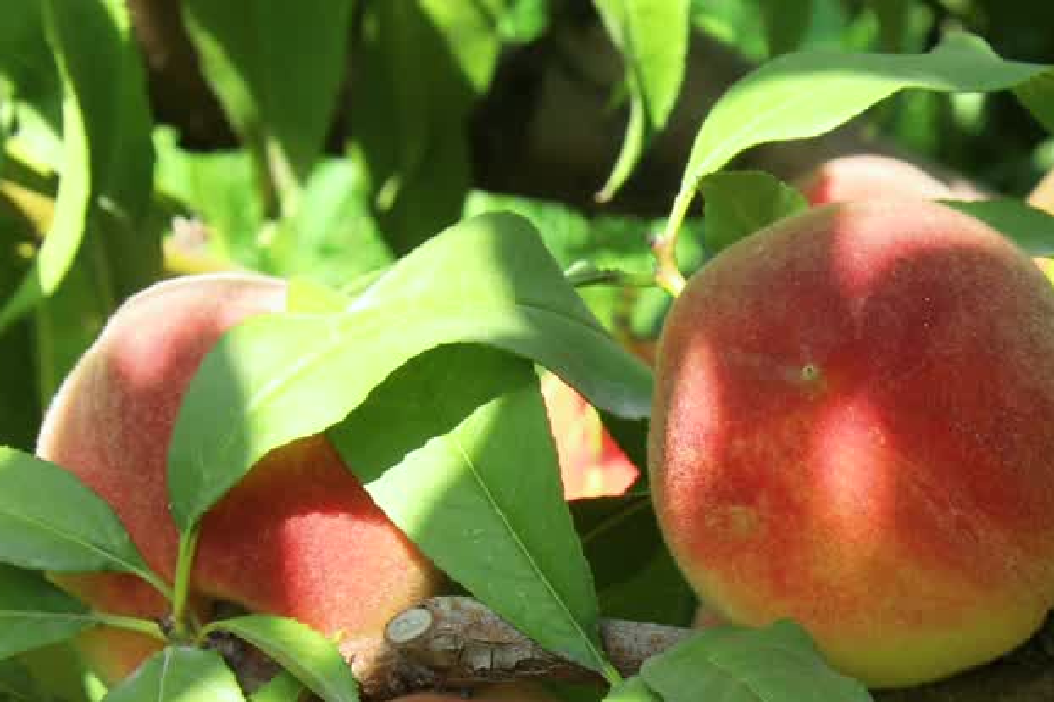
Input: Looking at this photo, what's the depth of the green leaf near column 961, row 68? Reply in plain English.
Output: The range from the camera to the green leaf near column 961, row 68 is 0.545 metres.
Input: Camera distance of the peach near column 876, row 440? Reply in plain English.
Output: The peach near column 876, row 440 has a depth from the camera of 0.512 metres.
